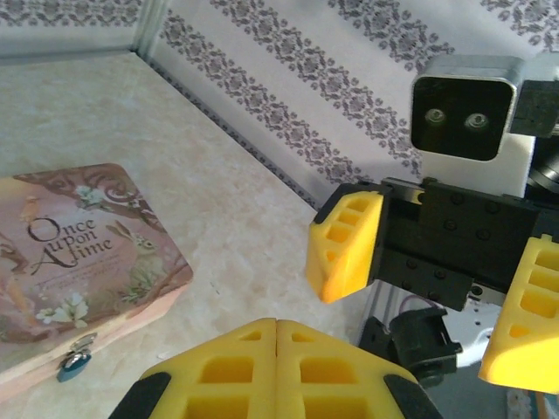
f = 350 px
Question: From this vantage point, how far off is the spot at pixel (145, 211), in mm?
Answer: 390

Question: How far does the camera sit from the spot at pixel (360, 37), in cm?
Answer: 61.7

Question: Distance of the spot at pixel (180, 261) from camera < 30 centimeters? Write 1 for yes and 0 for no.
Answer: 0

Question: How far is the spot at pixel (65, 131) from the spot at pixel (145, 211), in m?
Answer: 0.243

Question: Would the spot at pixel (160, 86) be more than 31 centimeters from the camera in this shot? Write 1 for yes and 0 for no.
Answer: 1

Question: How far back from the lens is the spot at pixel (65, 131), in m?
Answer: 0.515

